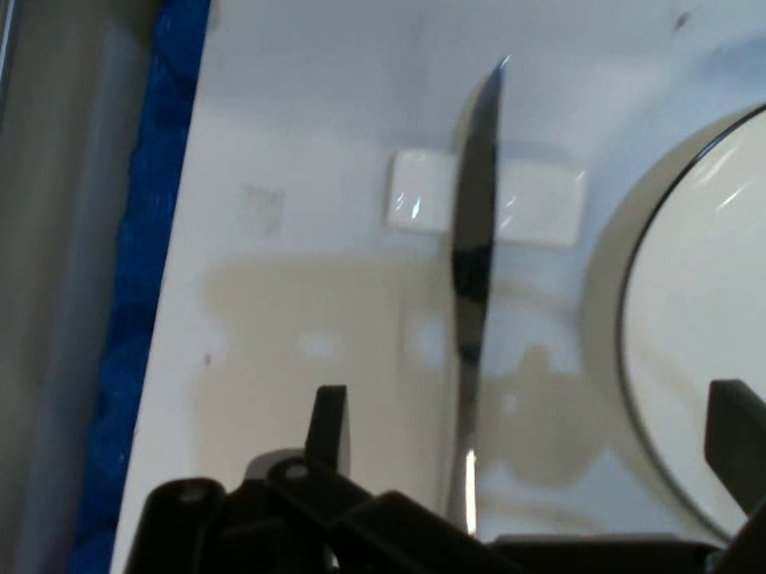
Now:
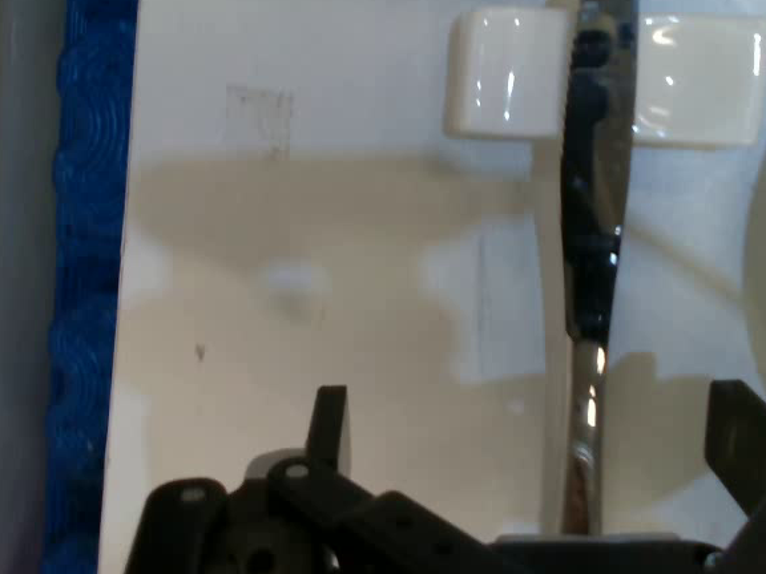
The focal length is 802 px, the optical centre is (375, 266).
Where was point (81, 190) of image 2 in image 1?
[138, 251]
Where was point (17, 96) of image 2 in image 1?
[96, 175]
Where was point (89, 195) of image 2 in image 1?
[143, 256]
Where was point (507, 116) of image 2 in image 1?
[417, 217]
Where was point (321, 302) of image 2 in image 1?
[294, 333]
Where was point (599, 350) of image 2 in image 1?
[474, 371]
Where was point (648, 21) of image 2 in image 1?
[505, 165]
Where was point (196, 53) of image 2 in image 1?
[226, 163]
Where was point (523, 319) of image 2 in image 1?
[428, 354]
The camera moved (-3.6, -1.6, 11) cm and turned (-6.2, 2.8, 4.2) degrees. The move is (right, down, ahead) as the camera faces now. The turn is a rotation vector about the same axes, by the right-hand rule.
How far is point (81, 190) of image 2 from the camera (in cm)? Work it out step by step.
Same point in image 1: (138, 251)
Lens distortion: small
With the camera's turn undone = (138, 251) rotated by (6.2, -2.8, -4.2) degrees = (89, 182)
Shift in x = 89 - 81 = 8 px, too small to triangulate
Estimated depth ≈ 46.8 cm
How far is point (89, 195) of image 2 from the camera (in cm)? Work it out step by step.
Same point in image 1: (143, 256)
Lens distortion: small
With the camera's turn undone = (143, 256) rotated by (6.2, -2.8, -4.2) degrees = (95, 187)
Shift in y = 187 - 195 = -8 px, too small to triangulate
Estimated depth ≈ 46.9 cm
